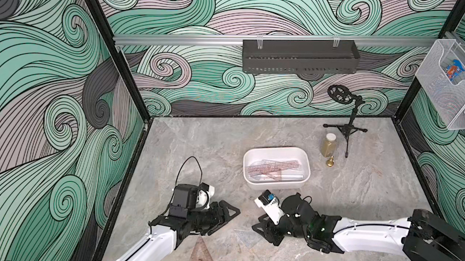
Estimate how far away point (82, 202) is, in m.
0.834
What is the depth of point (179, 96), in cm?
117.0
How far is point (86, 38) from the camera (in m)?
0.860
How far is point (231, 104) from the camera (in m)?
1.215
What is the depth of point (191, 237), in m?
0.878
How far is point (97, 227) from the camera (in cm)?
91.3
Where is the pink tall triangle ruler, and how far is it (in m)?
(275, 175), 1.026 m
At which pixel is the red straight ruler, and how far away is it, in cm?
(265, 166), 104.6 cm
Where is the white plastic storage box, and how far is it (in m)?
(272, 168), 1.039 m
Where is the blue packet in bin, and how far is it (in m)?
(456, 67), 0.849 m
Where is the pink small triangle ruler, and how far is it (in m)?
(200, 254), 0.843 m
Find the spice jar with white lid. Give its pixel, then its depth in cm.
(328, 144), 103.2 cm
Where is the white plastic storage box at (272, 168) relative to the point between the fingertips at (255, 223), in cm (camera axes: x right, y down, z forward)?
6.2, -14.7, 21.4
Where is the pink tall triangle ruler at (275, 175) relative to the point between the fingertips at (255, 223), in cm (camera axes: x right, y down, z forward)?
7.5, -11.9, 20.1
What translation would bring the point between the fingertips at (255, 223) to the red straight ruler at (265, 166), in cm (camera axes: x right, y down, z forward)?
3.7, -15.2, 22.1
